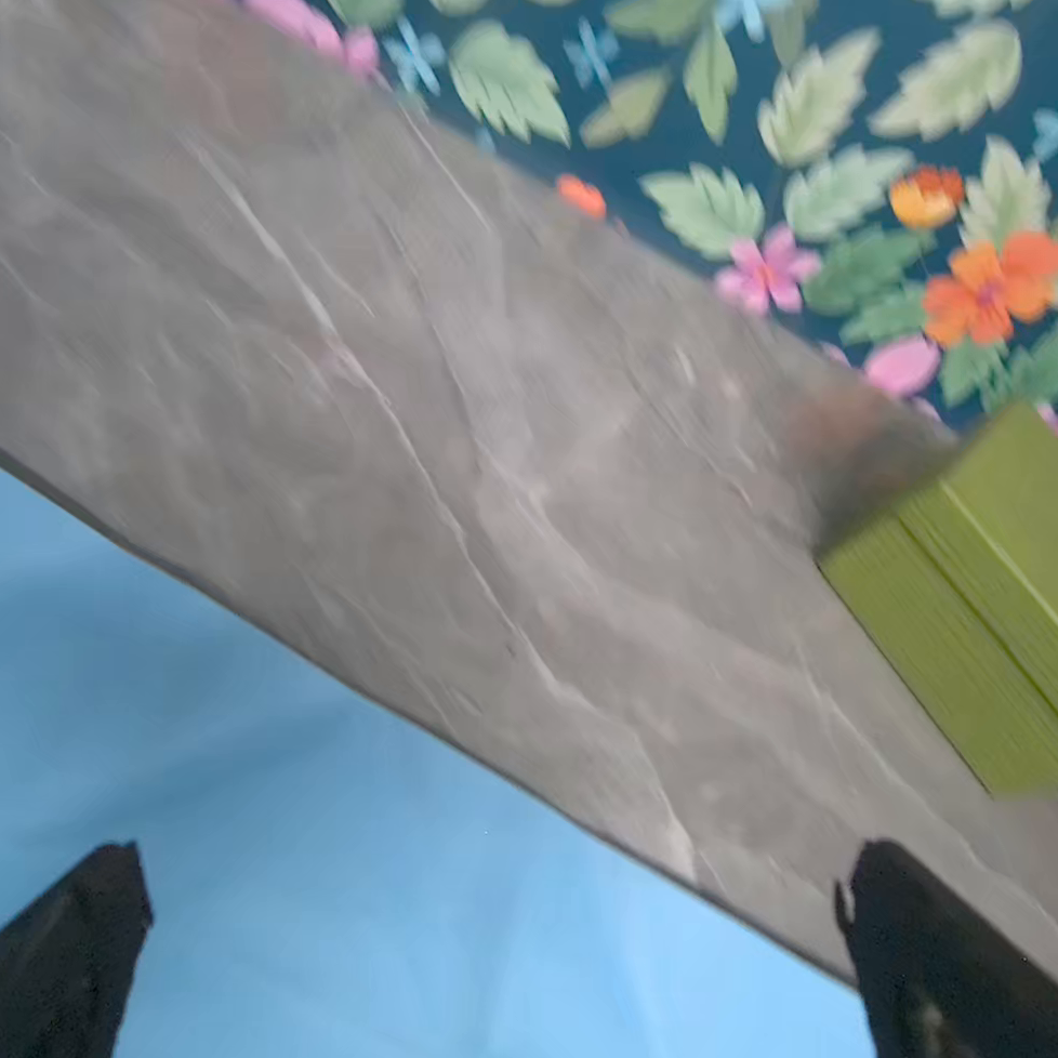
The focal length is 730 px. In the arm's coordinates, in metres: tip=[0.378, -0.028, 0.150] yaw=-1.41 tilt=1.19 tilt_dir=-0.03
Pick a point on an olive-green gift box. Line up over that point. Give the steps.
Olive-green gift box: at (1002, 579)
Where the gripper would land: (277, 999)
Error right in the picture ≈ 0.259 m
Error up in the picture ≈ 0.137 m
Picture right, in the arm's axes = (cos(yaw), sin(yaw)) = (cos(-1.41), sin(-1.41)) = (0.160, -0.987)
Picture up, in the arm's axes = (-sin(yaw), cos(yaw)) = (0.987, 0.160)
Move = error right × picture right + error up × picture up = 0.259 × (0.160, -0.987) + 0.137 × (0.987, 0.160) = (0.177, -0.234) m
New position = tip + move = (0.378, -0.028) + (0.177, -0.234) = (0.555, -0.262) m
Length of the move = √(0.177² + (-0.234)²) = 0.293 m
Lined up before the move (within 0.02 m)? 0.293 ≥ 0.02, so no
